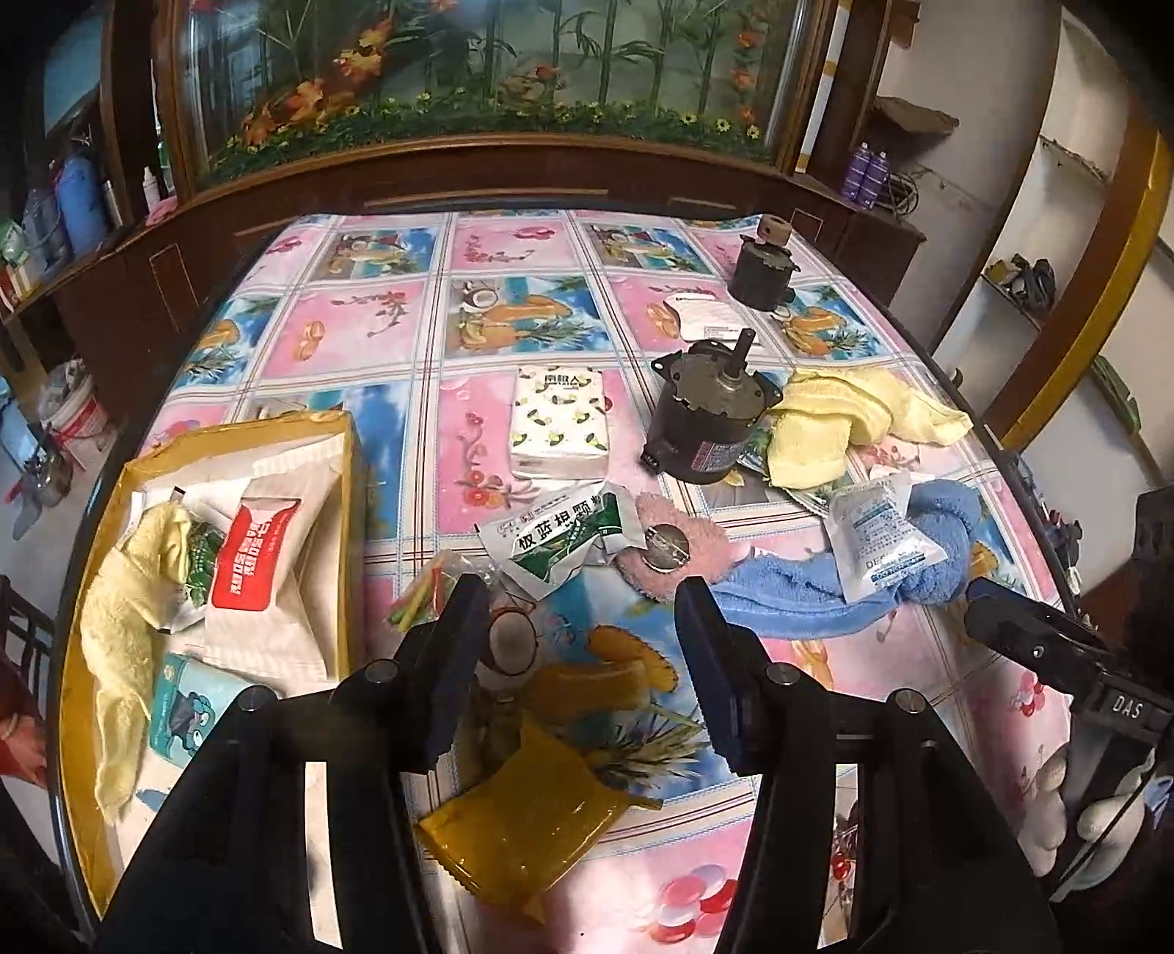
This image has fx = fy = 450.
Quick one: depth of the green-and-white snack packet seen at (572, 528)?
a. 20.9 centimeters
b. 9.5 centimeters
a
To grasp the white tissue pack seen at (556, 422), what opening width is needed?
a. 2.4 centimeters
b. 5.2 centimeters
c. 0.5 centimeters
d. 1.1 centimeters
b
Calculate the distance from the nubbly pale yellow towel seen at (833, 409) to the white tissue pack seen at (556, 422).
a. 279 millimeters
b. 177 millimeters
b
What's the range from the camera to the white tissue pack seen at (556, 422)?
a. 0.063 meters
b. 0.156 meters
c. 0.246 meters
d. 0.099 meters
c
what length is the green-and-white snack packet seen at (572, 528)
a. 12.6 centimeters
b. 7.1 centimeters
b
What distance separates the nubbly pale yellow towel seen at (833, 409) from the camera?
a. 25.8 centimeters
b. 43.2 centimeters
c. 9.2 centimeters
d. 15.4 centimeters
a
